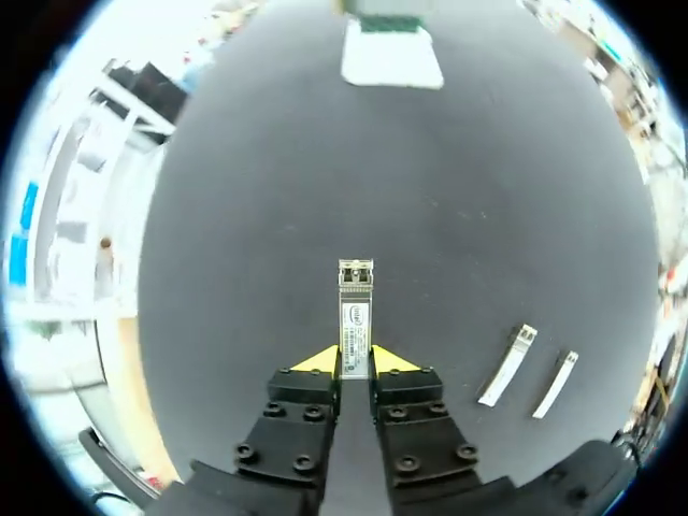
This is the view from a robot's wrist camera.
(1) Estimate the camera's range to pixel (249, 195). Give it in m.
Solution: I'd estimate 0.146 m.
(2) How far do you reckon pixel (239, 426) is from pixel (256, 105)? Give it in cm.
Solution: 27.5 cm or so.
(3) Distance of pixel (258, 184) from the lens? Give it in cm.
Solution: Somewhere near 14.6 cm.
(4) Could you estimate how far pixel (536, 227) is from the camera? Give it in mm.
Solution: Estimated at 119 mm.
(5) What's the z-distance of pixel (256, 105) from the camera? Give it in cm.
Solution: Depth: 15.7 cm.
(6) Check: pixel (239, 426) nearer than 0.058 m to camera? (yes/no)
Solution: no
